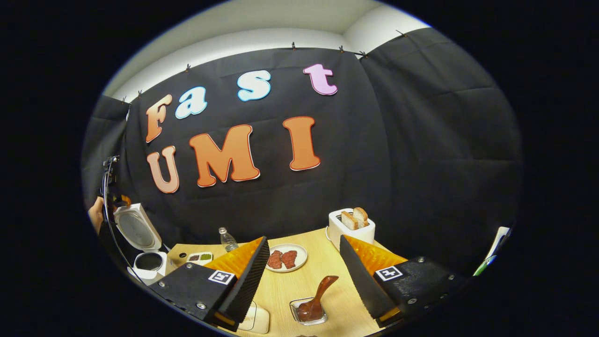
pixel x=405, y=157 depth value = 0.725 metres
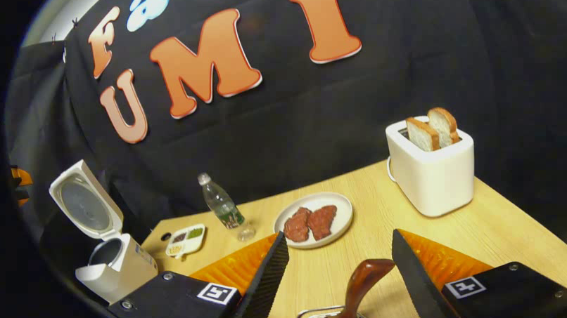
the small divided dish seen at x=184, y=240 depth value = 0.683 metres
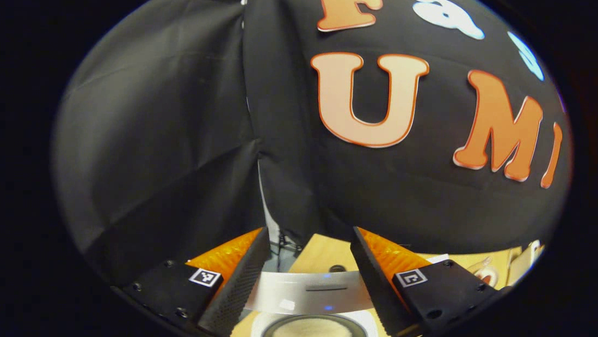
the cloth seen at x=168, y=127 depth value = 0.390 metres
